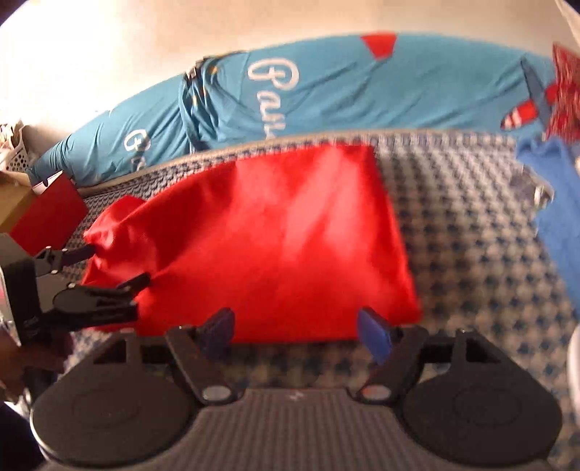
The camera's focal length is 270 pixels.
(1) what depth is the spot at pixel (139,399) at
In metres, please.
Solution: 0.048 m.
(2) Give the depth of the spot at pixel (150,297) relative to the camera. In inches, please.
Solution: 10.1 in.
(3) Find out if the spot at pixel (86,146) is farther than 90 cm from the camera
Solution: No.
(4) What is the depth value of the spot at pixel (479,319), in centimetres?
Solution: 17.1 cm.
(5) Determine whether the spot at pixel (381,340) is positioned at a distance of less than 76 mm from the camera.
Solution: No.
